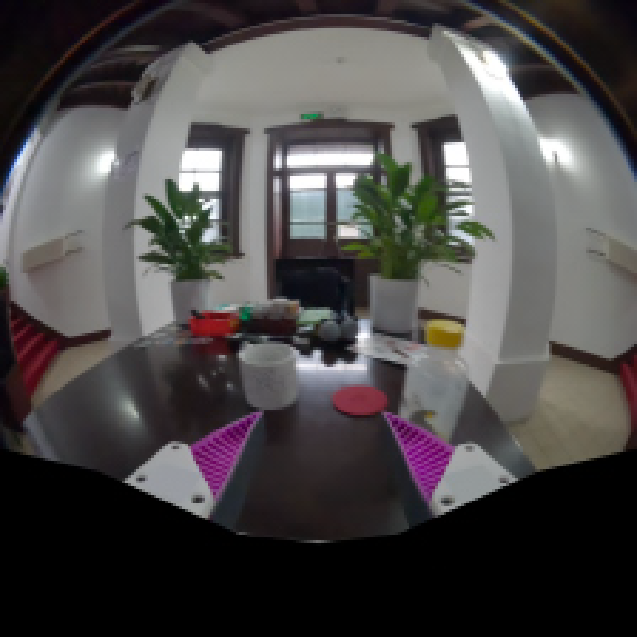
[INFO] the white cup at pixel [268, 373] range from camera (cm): 34
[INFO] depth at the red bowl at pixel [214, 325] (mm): 662
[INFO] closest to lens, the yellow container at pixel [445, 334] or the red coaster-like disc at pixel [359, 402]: yellow container
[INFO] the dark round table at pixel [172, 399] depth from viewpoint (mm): 362
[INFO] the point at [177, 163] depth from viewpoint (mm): 1290
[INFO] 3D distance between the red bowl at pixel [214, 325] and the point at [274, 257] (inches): 114
